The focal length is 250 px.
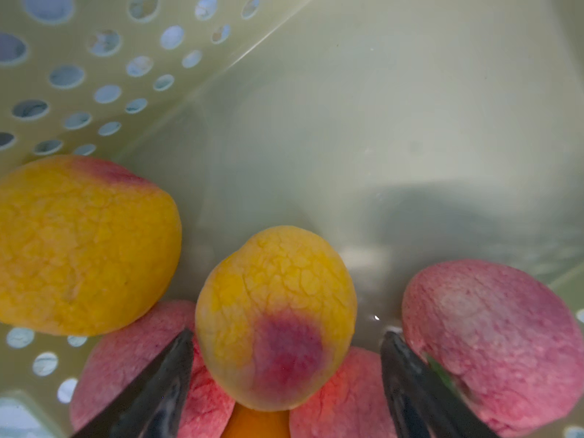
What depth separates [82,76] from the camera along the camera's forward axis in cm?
7.4

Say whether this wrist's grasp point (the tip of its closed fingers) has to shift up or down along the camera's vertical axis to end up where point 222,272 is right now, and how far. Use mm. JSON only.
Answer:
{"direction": "up", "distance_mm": 26}

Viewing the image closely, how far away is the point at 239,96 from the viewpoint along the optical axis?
4.74 inches

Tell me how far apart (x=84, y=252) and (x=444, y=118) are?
0.166 metres

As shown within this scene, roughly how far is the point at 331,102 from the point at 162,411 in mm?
134

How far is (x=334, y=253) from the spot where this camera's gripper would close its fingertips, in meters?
0.040

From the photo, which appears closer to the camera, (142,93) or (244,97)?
(142,93)

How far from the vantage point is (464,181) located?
131 millimetres

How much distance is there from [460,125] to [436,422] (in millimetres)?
120

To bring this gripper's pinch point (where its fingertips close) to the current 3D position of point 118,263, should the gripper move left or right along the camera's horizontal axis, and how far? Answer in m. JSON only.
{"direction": "left", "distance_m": 0.061}

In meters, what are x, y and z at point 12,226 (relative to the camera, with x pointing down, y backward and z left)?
(0.002, -0.080, 0.095)

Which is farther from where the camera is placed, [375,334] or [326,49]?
[375,334]

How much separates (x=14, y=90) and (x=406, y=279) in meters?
0.176

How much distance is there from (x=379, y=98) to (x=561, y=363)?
0.117m

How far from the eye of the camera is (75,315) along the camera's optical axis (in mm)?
87

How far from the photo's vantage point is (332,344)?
3.67 inches

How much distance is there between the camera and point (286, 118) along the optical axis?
0.123 m

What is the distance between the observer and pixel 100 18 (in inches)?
2.49

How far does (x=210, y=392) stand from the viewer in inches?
4.32

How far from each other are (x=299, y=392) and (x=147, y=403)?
48 mm

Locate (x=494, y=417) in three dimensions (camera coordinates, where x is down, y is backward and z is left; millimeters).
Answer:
(66, -93, -71)

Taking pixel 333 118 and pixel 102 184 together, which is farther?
pixel 333 118

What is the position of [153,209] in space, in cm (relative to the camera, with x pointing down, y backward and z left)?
(-0.4, -10.0, 5.8)

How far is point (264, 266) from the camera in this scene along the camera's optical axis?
0.093m

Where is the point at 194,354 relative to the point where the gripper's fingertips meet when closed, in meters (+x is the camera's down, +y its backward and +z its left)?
(0.009, -0.010, 0.039)
